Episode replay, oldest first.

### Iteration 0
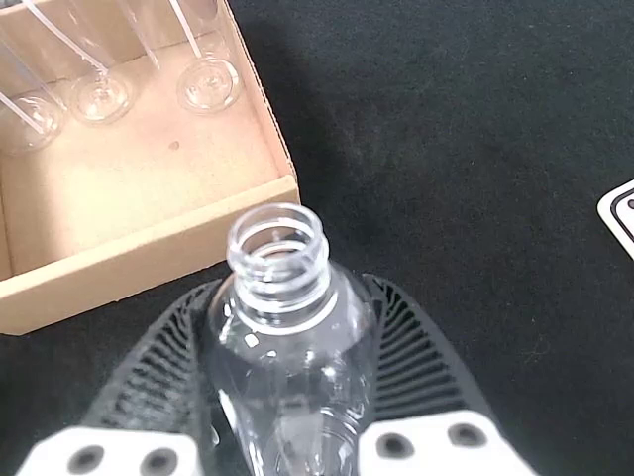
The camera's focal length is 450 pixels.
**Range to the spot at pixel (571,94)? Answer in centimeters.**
24.8 centimeters

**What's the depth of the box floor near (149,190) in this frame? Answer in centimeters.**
24.5 centimeters

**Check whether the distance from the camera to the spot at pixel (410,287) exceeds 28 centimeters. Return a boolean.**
False


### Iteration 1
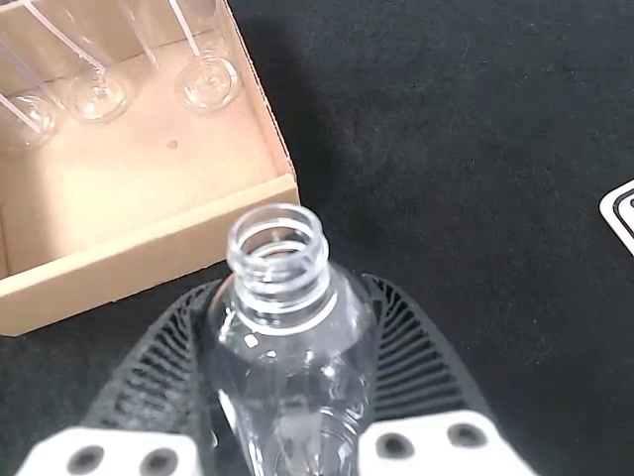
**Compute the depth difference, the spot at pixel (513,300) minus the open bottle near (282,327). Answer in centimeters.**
11.1 centimeters

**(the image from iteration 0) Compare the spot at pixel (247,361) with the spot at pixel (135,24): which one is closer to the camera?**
The spot at pixel (247,361)

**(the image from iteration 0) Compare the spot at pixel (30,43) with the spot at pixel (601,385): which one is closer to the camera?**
The spot at pixel (601,385)

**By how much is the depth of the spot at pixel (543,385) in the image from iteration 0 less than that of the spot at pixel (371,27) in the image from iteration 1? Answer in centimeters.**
6.8 centimeters

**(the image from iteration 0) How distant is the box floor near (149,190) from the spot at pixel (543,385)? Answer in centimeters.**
21.7 centimeters

